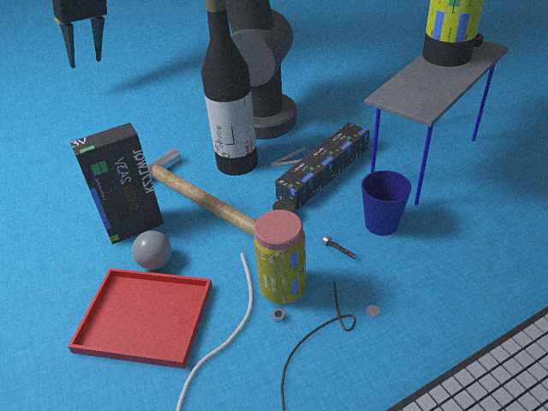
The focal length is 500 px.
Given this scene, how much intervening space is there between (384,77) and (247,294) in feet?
2.125

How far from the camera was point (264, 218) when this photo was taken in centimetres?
62.5

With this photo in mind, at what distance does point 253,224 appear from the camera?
0.759 metres

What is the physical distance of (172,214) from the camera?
82.3cm

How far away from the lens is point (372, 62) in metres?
1.166

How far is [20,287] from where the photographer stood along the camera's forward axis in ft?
2.386

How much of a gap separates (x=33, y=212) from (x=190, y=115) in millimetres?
365

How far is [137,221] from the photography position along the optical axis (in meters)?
0.776

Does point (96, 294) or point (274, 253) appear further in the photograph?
point (96, 294)

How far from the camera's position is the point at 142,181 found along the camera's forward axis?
0.738 metres

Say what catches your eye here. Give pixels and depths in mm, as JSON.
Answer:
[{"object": "cup", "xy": [383, 211], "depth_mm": 716}, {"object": "box", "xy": [119, 181], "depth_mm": 718}, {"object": "ball", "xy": [151, 250], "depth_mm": 700}]

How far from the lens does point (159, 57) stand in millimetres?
1245

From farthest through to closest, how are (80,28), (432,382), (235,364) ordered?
(80,28), (235,364), (432,382)

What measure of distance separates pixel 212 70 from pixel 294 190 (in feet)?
0.730

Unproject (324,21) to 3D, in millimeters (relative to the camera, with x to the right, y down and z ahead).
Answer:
(138, -496, 1346)

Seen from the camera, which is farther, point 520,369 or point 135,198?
point 135,198

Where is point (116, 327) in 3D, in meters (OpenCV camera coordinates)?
(-0.209, 0.163, 0.663)

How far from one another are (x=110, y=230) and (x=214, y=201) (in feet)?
0.545
